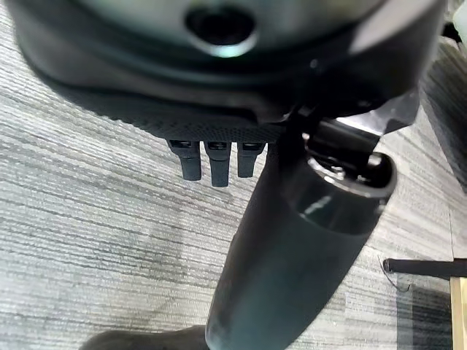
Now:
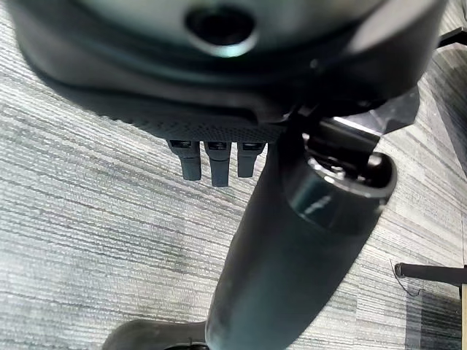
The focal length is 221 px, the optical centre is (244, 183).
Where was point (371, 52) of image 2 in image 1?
on the gripper
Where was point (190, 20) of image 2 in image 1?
on the gripper
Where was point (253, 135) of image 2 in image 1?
on the gripper
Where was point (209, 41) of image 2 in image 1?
on the gripper
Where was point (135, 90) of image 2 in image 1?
on the gripper
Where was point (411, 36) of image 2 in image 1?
on the gripper
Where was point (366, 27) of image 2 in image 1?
on the gripper
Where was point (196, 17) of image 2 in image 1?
on the gripper
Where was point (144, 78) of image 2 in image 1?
on the gripper
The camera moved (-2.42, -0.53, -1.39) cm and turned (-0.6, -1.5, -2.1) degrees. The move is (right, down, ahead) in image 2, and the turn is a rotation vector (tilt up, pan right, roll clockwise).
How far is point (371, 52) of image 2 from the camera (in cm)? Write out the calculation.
Match in image 1: it moves with the camera, so can't triangulate
Estimated depth ≈ 4.4 cm
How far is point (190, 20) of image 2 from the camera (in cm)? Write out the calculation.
Match in image 1: it moves with the camera, so can't triangulate
Estimated depth ≈ 3.9 cm
